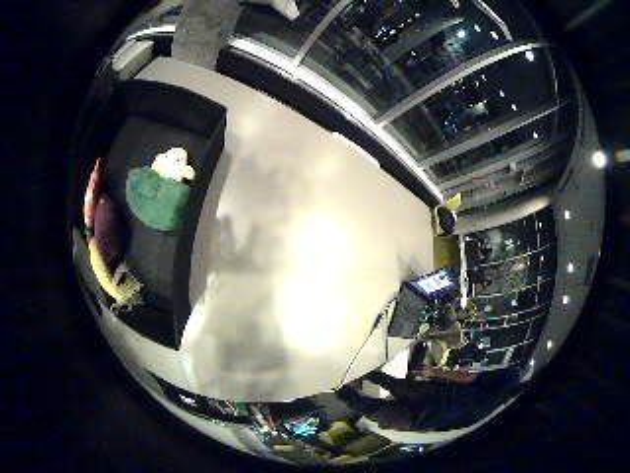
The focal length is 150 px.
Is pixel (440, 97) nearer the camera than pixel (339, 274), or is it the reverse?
pixel (339, 274)
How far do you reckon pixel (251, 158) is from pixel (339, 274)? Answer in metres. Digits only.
0.409
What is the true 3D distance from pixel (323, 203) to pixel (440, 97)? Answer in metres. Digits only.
2.216
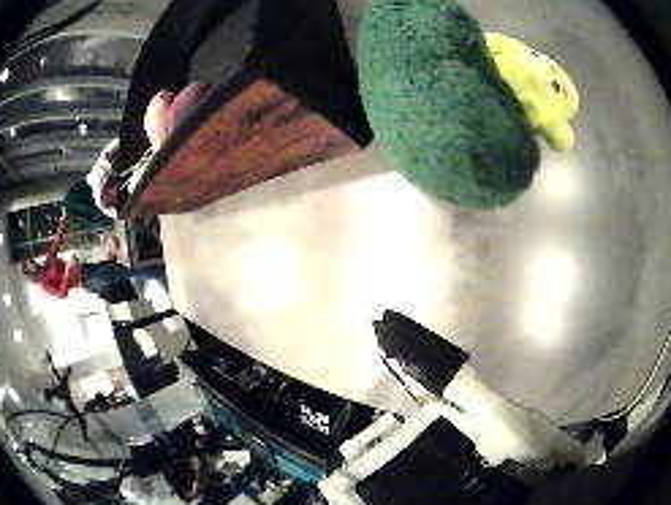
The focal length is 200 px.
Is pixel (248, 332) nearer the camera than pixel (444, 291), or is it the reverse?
pixel (444, 291)
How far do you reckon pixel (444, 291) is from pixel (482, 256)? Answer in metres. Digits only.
0.043
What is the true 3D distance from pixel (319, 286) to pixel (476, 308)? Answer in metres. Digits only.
0.155
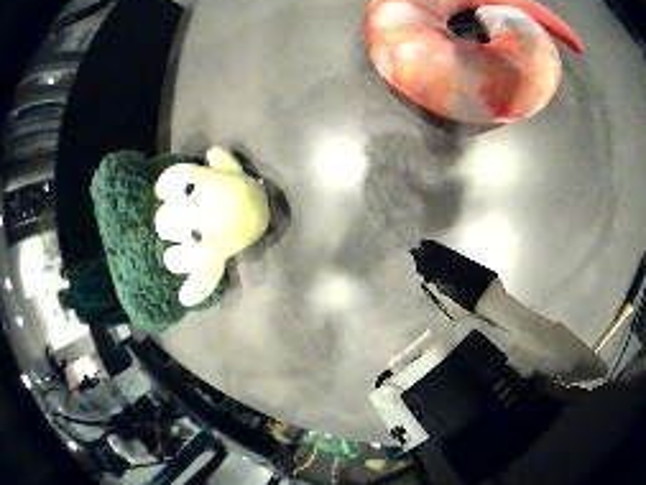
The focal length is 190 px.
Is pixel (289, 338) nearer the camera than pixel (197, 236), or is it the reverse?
pixel (197, 236)
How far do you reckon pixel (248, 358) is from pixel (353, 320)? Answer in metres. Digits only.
0.151
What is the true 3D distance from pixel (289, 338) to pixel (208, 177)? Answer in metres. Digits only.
0.148
